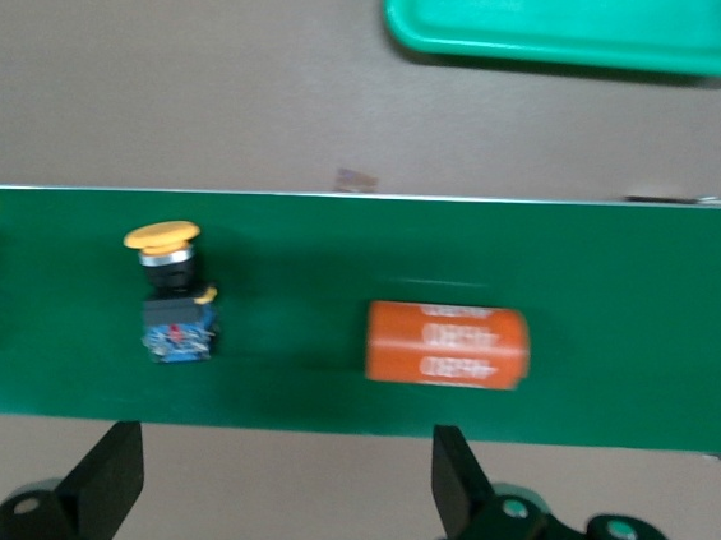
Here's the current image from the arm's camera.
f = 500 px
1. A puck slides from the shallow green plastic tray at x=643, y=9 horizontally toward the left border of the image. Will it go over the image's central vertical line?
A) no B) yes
B
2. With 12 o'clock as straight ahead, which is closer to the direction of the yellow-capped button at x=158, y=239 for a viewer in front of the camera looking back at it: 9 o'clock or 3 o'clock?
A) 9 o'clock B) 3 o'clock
B
